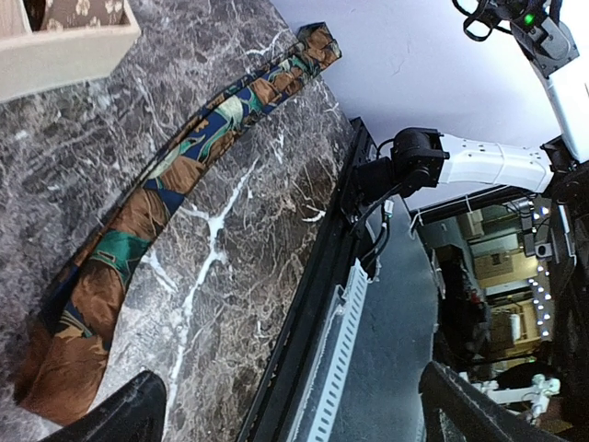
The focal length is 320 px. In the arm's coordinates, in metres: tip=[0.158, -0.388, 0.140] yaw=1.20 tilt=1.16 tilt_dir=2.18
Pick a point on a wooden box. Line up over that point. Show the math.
Wooden box: pixel (41, 60)
Where the gripper would land: (130, 368)
Gap right in the picture ≈ -0.115 m
Gap up in the picture ≈ 0.146 m
Picture right, in the arm's axes = (cos(yaw), sin(yaw)) = (cos(1.20), sin(1.20)) = (0.362, 0.932)
Picture up, in the arm's axes = (-sin(yaw), cos(yaw)) = (-0.932, 0.362)
Move = gap right × picture right + gap up × picture up = -0.115 × (0.362, 0.932) + 0.146 × (-0.932, 0.362) = (-0.178, -0.054) m
Goal = tip + move = (0.158, -0.388) + (-0.178, -0.054) = (-0.020, -0.442) m
Length of the move = √((-0.178)² + (-0.054)²) = 0.186 m
Lined up already (within 0.02 m)? 0.186 ≥ 0.02, so no
